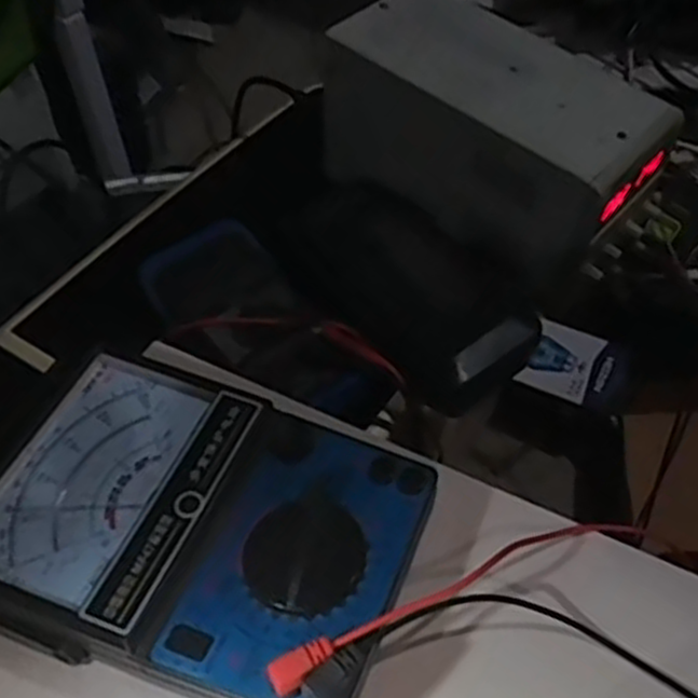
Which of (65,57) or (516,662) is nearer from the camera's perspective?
(516,662)

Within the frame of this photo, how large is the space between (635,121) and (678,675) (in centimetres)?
40.1

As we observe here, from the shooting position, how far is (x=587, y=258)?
59.7cm

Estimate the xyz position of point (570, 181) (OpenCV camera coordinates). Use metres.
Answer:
(0.153, -0.116, 0.550)

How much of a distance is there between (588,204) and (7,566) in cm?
41.8

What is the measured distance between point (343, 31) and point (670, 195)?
46.3cm

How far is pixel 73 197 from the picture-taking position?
88.0cm

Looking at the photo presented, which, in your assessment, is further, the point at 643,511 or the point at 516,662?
the point at 643,511

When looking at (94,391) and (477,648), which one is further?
(94,391)

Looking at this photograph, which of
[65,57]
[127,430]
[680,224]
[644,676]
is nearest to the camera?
[644,676]

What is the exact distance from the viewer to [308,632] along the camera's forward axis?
298 millimetres

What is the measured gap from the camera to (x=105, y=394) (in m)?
0.364

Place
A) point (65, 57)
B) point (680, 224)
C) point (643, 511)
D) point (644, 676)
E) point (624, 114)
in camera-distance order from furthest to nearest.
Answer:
point (65, 57), point (680, 224), point (643, 511), point (624, 114), point (644, 676)

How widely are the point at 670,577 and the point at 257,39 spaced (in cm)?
132.1

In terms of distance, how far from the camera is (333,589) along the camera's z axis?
0.308 metres

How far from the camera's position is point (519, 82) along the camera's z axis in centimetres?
60.8

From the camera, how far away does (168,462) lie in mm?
343

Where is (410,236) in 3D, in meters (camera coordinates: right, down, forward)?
(0.048, -0.086, 0.622)

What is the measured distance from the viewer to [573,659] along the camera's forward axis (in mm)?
327

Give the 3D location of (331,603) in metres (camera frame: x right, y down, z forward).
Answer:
(-0.006, 0.093, 0.305)

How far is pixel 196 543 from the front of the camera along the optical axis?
318 millimetres

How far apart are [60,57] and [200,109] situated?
0.399 metres

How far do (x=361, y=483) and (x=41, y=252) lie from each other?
0.662 m
